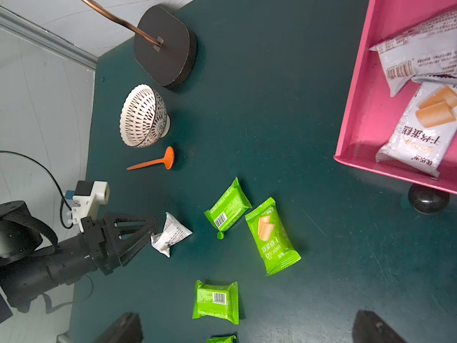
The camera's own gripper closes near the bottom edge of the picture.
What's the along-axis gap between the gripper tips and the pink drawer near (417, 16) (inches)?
8.0
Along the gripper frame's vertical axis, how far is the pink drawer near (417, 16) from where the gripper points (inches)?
up: 4.6
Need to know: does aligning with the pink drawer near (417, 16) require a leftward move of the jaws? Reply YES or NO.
NO
